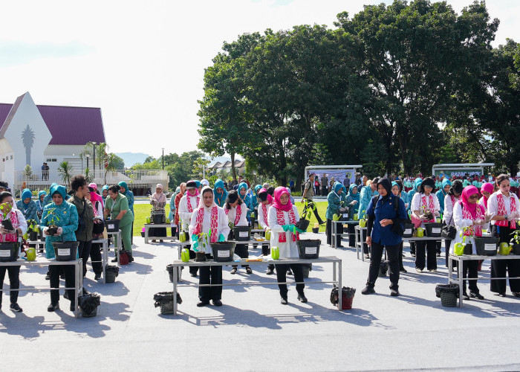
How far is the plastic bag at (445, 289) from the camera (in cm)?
792.2
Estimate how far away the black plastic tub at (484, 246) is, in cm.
784.0
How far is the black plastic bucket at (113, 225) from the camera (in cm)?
1187.5
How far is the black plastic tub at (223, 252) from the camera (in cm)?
758.6
